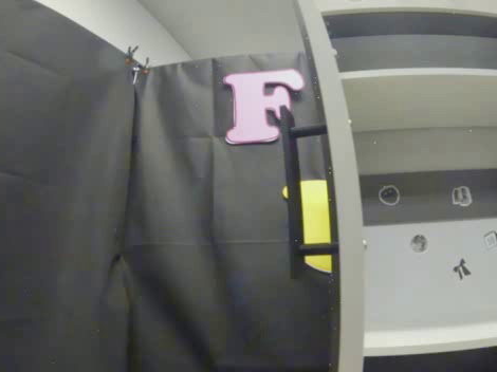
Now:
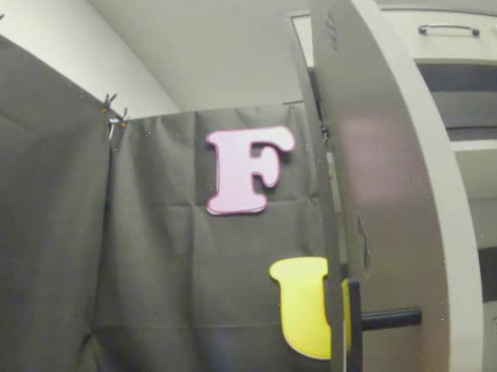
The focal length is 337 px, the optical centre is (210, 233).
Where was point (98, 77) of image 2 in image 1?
[120, 32]
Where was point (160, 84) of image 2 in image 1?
[174, 37]
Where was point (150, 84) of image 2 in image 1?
[166, 37]
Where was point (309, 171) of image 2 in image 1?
[317, 107]
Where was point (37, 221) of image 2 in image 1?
[72, 153]
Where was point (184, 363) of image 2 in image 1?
[206, 277]
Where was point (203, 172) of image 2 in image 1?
[221, 109]
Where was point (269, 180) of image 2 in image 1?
[281, 114]
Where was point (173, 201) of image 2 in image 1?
[195, 133]
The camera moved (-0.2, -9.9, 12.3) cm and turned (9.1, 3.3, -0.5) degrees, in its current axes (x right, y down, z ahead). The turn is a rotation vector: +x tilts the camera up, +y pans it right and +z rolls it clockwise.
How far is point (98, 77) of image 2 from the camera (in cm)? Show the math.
In image 1: (120, 32)
Lens distortion: too large to triangulate
Depth ≈ 186.4 cm
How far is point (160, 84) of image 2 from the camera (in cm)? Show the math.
In image 1: (174, 37)
Lens distortion: too large to triangulate
Depth ≈ 276.2 cm
